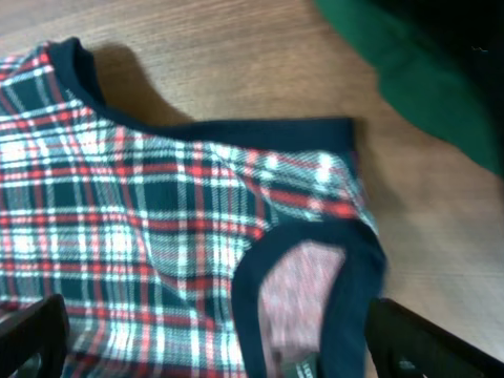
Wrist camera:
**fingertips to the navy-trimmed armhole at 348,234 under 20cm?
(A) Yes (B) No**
(A) Yes

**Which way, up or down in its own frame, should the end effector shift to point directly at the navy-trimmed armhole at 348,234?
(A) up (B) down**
(B) down

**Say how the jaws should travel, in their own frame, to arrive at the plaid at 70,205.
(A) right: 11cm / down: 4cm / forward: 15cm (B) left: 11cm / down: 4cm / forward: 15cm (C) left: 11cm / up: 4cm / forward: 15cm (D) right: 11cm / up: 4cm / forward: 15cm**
(B) left: 11cm / down: 4cm / forward: 15cm

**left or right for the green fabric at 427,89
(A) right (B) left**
(A) right

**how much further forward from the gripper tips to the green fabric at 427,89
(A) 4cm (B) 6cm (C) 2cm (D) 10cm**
(D) 10cm

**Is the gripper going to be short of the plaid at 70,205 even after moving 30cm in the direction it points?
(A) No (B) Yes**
(A) No

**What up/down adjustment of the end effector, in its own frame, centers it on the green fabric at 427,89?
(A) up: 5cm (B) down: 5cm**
(A) up: 5cm

